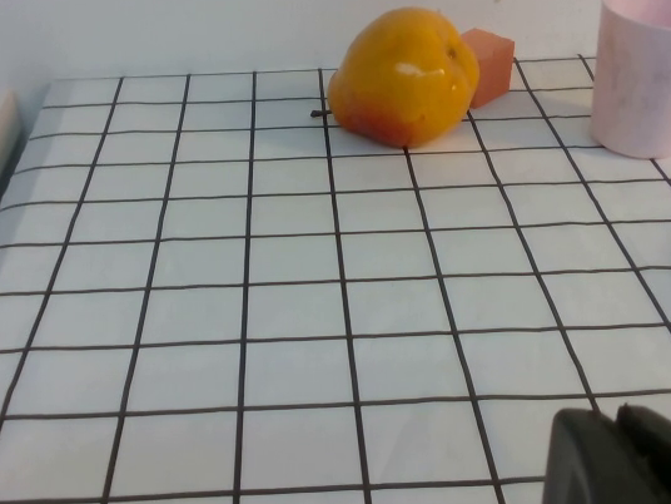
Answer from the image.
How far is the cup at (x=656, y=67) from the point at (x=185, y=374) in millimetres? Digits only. 308
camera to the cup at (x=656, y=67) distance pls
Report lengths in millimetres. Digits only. 436
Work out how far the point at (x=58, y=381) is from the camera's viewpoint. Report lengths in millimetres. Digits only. 335
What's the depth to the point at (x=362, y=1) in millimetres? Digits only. 556
